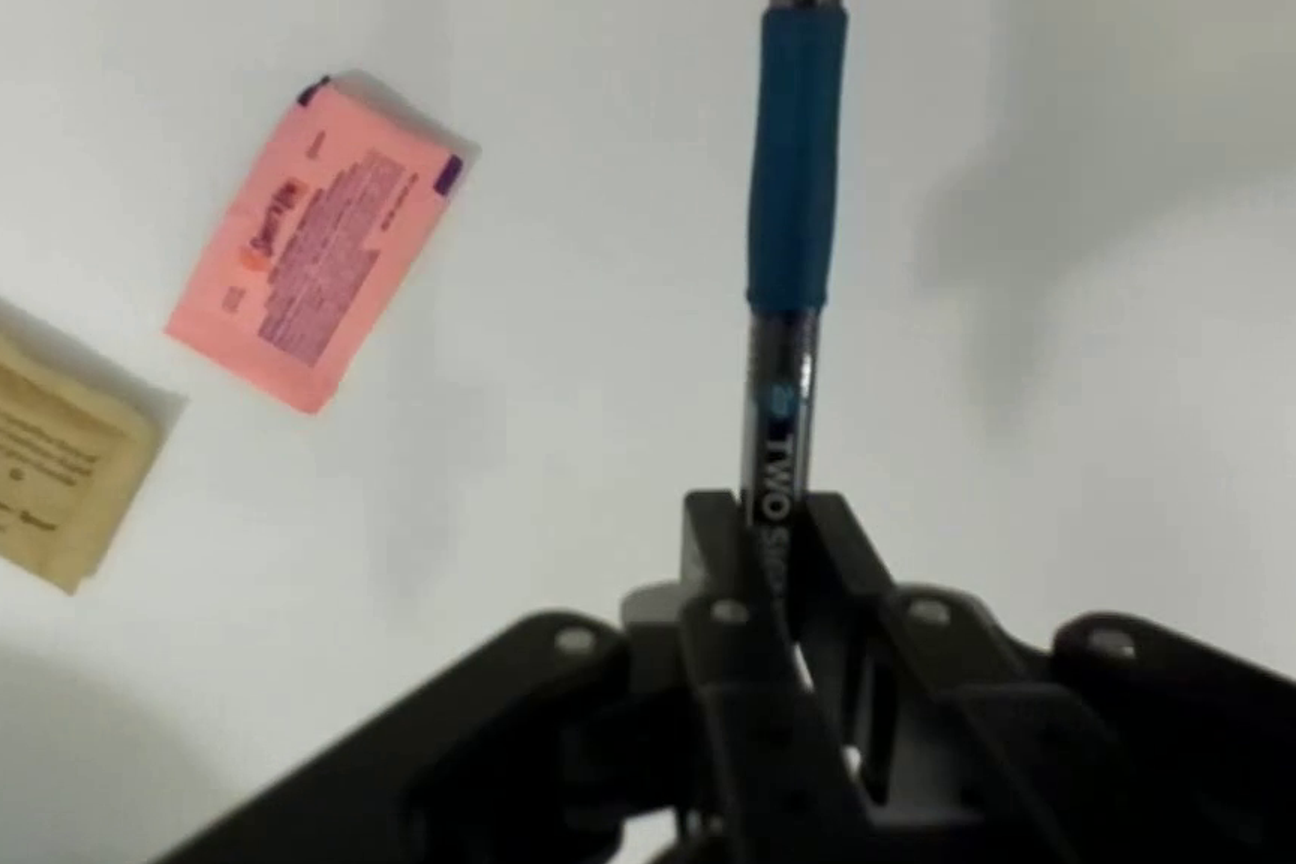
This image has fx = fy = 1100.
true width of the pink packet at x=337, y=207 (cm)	3.4
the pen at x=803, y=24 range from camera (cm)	14.2
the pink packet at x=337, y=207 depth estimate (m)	0.208
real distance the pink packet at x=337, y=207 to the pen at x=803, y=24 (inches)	3.9
